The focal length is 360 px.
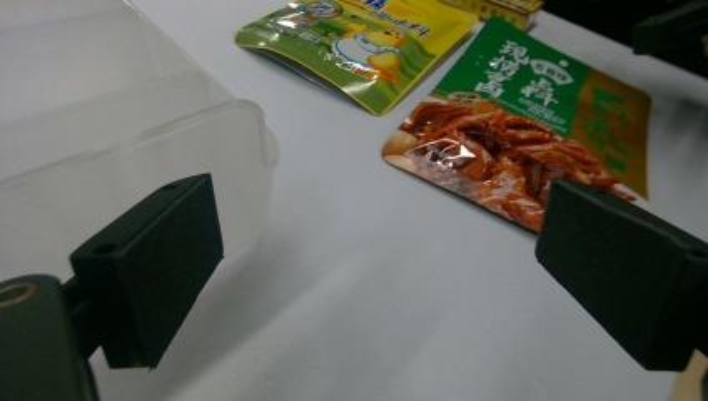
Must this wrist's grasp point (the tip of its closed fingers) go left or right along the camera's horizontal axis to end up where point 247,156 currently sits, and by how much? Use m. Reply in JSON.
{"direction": "left", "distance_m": 0.047}

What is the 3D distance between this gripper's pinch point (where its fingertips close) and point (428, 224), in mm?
98

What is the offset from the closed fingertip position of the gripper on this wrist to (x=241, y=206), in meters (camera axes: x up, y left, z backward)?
(0.000, 0.055, -0.035)

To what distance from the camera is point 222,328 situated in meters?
0.15

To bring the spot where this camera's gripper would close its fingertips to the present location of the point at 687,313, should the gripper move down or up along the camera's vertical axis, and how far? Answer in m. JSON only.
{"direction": "down", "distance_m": 0.018}

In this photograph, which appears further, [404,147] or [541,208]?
[404,147]

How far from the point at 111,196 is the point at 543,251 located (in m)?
0.12

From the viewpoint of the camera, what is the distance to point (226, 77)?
270 millimetres

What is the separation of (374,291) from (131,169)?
0.12 metres

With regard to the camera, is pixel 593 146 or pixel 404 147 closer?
pixel 404 147

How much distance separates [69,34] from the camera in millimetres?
245

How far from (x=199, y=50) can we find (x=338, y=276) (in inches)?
8.88

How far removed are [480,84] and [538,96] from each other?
4.8cm

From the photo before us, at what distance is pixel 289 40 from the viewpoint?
287mm

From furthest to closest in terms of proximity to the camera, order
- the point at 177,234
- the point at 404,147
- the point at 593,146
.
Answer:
the point at 593,146 → the point at 404,147 → the point at 177,234

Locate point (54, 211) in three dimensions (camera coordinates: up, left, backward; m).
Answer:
(-0.003, 0.075, -0.090)

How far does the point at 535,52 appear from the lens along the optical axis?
1.097 feet

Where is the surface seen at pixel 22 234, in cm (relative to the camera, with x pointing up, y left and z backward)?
(-0.8, 8.1, -8.8)

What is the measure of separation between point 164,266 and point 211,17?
326 millimetres

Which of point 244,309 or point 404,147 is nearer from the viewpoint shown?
point 244,309

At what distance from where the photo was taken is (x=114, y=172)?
9.4cm

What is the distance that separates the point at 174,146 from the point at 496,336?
15.3cm

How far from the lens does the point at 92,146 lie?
209 millimetres

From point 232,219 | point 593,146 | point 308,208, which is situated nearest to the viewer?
point 232,219

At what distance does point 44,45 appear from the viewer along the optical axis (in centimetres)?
24.7

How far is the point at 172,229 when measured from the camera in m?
0.07

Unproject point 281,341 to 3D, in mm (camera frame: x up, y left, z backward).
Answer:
(-59, 30, -151)
